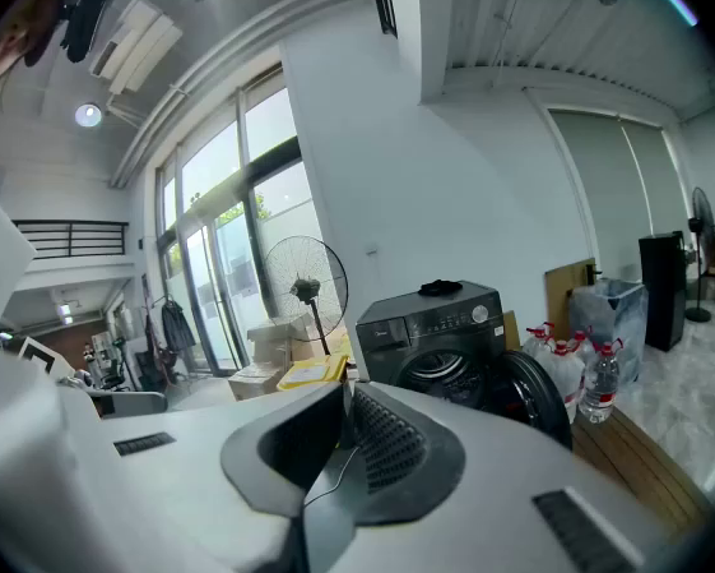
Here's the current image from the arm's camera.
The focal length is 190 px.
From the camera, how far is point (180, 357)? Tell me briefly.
The camera sees point (180, 357) at a depth of 2.60 m.

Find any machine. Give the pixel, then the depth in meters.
(433, 334), 0.71 m

